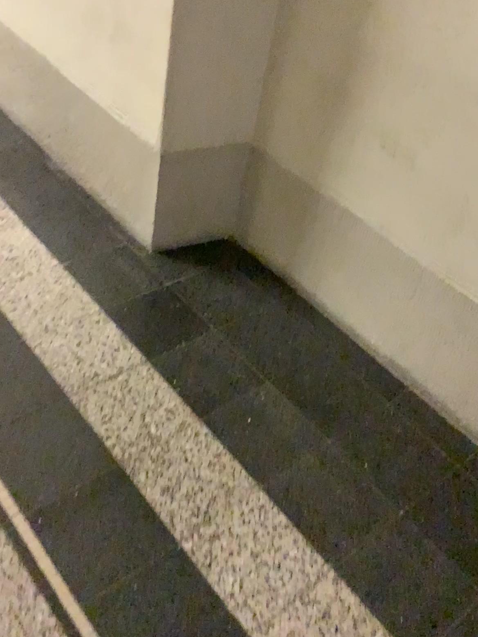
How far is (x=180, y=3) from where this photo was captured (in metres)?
1.37

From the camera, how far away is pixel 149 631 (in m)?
1.07

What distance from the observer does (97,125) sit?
1.81 m

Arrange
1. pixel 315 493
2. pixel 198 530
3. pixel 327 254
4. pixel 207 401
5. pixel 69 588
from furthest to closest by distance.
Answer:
1. pixel 327 254
2. pixel 207 401
3. pixel 315 493
4. pixel 198 530
5. pixel 69 588

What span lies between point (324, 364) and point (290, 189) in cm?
46

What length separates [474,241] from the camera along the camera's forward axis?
131cm

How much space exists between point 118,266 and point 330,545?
35.3 inches

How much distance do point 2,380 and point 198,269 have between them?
2.02 ft

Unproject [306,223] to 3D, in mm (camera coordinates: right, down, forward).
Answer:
(172, -244, 1672)

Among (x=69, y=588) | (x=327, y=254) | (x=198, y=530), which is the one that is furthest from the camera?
(x=327, y=254)

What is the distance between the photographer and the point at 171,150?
161cm

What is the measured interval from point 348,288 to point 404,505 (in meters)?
0.55

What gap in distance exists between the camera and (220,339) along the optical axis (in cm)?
159

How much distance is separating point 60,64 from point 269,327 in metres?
0.97

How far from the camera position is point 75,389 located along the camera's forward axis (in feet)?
4.62

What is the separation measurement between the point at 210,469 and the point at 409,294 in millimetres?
598

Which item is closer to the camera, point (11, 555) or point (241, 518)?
point (11, 555)

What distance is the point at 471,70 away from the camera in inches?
46.8

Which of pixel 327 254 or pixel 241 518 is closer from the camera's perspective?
pixel 241 518

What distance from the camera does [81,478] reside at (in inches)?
49.4

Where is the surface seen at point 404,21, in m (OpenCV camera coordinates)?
(0.32, -0.58, 1.26)

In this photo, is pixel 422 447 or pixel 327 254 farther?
pixel 327 254

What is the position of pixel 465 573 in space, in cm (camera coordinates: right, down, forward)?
(43, 48, 124)
